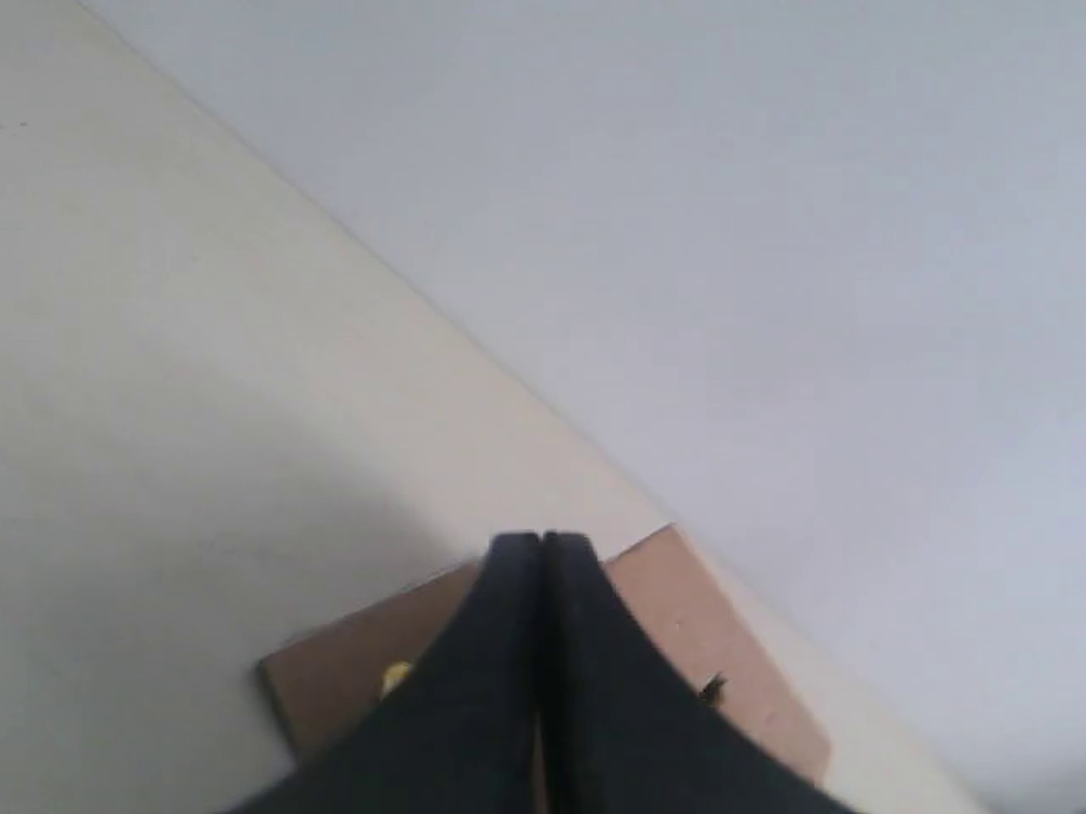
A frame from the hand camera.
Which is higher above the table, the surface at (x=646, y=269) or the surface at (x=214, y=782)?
surface at (x=646, y=269)
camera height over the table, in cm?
27.4
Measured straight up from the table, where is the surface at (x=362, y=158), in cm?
5.7
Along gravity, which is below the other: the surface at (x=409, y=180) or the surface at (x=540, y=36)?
surface at (x=409, y=180)
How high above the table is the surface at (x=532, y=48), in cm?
20.6
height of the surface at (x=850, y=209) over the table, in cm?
28.6
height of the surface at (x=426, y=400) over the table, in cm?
0.0
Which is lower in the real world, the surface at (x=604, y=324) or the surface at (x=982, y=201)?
surface at (x=604, y=324)
